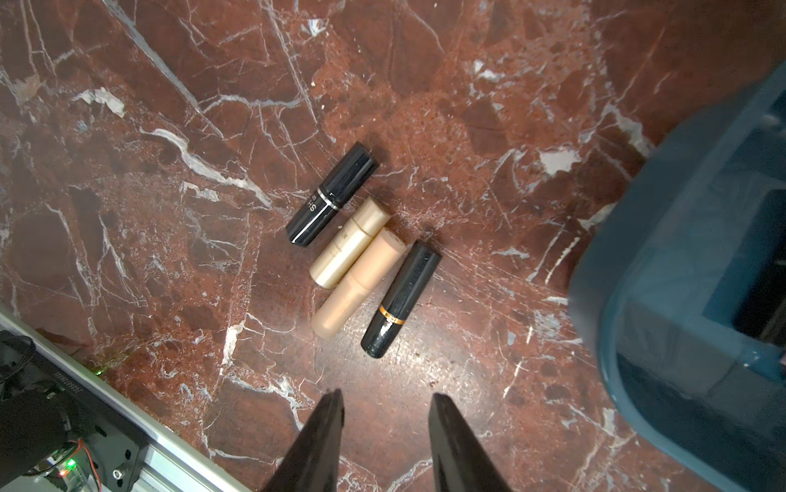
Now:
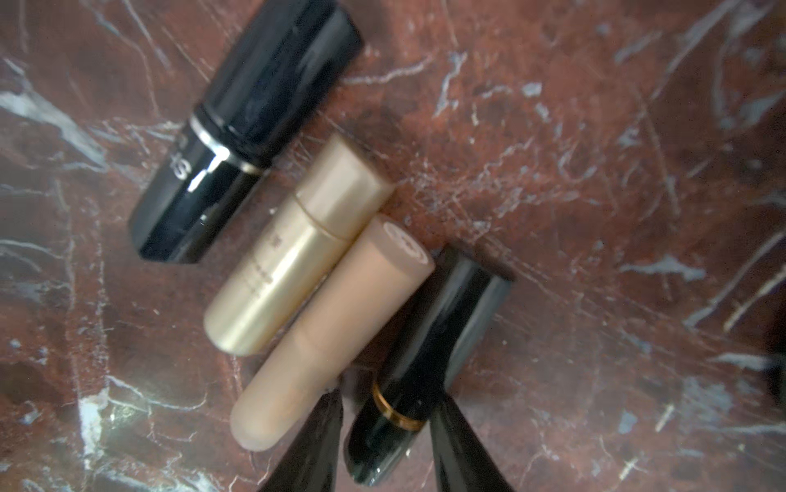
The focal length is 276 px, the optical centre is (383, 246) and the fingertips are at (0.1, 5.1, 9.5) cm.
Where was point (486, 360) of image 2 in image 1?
[436, 301]
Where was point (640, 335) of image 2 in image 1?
[507, 287]
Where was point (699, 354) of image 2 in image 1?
[537, 297]
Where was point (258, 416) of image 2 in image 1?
[328, 319]
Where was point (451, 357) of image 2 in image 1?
[414, 288]
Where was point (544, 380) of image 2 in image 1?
[466, 312]
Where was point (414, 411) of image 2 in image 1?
[399, 314]
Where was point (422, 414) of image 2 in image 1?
[402, 317]
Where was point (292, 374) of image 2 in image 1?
[346, 296]
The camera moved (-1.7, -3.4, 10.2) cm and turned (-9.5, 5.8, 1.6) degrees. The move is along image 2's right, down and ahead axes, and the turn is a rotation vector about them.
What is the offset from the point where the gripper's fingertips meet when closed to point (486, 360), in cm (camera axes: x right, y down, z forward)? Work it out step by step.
Same point in image 1: (436, 301)
Lens distortion: small
With the camera's turn undone = (436, 301) rotated by (9.5, -5.8, -1.6) degrees = (408, 253)
Disparity in y = 253 - 360 = -107 px
Pixels from centre = 253 - 246 = 7 px
Depth = (focal length × move down - pixels from centre × move ahead) / disparity = (276 × (-3.4) - 7 × 10.2) / (-107) = (-938.4 - 71.4) / (-107) = -1009.8 / (-107) = 9.4 cm
Right of the camera ≈ 3.5 cm
Down from the camera ≈ 3.6 cm
Offset = (right, down, depth) - fingertips = (3.5, 3.6, 9.4) - (0.1, 5.1, 9.5) = (3.4, -1.5, -0.1) cm
Between the fingers? maybe
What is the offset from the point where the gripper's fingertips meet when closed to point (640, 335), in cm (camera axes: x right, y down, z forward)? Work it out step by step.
Same point in image 1: (507, 287)
Lens distortion: small
With the camera's turn undone = (507, 287) rotated by (9.5, -5.8, -1.6) degrees = (474, 237)
Disparity in x = 474 - 640 = -166 px
Pixels from centre = 474 - 383 = 91 px
Depth = (focal length × move right - pixels from centre × move ahead) / disparity = (276 × (-1.7) - 91 × 10.2) / (-166) = (-469.2 - 928.2) / (-166) = -1397.4 / (-166) = 8.4 cm
Right of the camera ≈ 7.9 cm
Down from the camera ≈ 2.5 cm
Offset = (right, down, depth) - fingertips = (7.9, 2.5, 8.4) - (0.1, 5.1, 9.5) = (7.8, -2.6, -1.1) cm
Between the fingers? no
